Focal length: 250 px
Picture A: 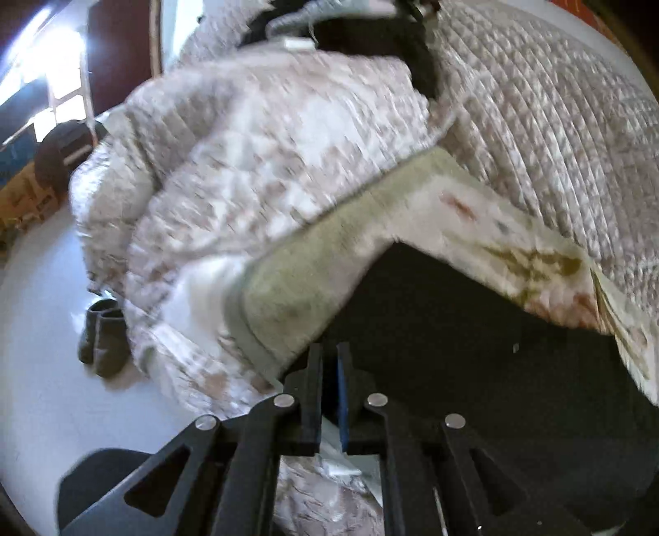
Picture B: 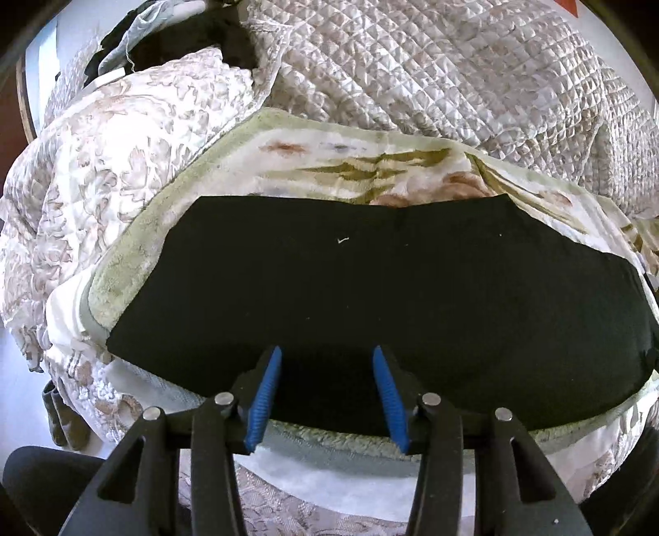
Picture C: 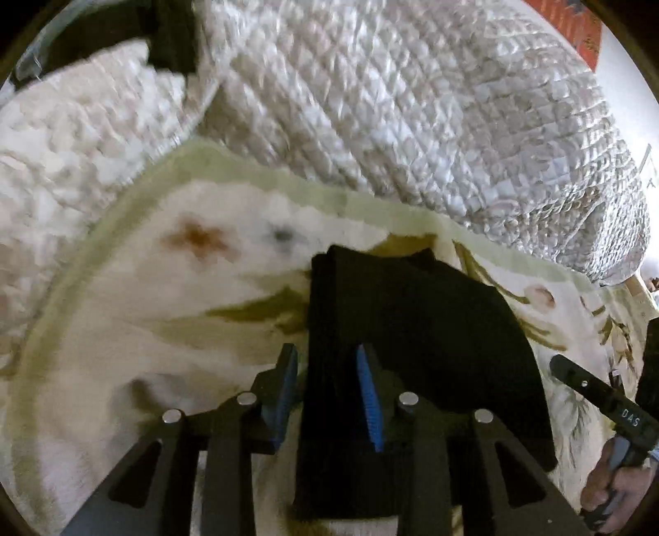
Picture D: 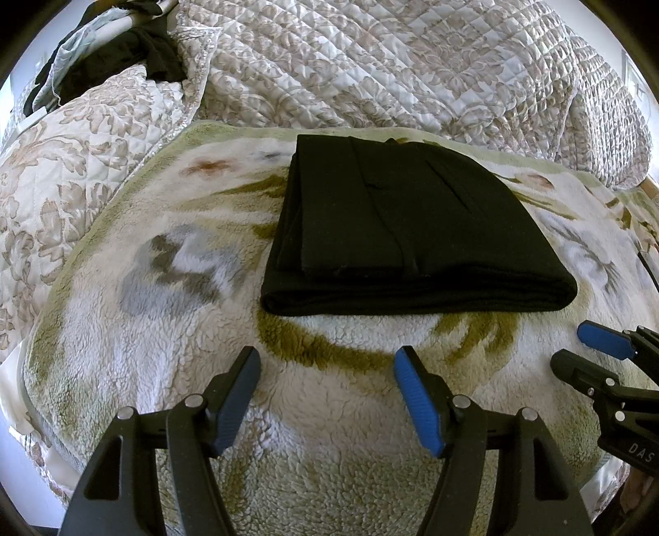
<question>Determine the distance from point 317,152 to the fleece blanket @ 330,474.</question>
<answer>8.6 inches.</answer>
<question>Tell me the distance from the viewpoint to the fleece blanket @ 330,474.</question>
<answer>3.2 inches.</answer>
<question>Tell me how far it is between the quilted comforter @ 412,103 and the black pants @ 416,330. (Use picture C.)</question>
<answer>12.5 inches.</answer>
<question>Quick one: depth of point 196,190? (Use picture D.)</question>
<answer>8.3 inches.</answer>
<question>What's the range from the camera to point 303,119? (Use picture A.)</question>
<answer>7.4 inches.</answer>
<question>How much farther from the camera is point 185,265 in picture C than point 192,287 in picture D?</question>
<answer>1.3 inches.</answer>
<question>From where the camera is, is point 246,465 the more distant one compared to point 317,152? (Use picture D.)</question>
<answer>Nope.</answer>
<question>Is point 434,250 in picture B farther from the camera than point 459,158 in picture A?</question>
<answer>Nope.</answer>
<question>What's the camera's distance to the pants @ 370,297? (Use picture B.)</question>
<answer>5.8 inches.</answer>
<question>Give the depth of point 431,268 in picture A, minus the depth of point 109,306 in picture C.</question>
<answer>2.8 inches.</answer>
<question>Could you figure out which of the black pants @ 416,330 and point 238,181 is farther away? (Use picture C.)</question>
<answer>Point 238,181.</answer>
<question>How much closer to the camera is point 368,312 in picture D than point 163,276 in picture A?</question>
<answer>2.6 inches.</answer>
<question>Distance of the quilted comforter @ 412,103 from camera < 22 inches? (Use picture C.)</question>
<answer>Yep.</answer>
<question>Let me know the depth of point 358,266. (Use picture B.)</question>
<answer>6.4 inches.</answer>
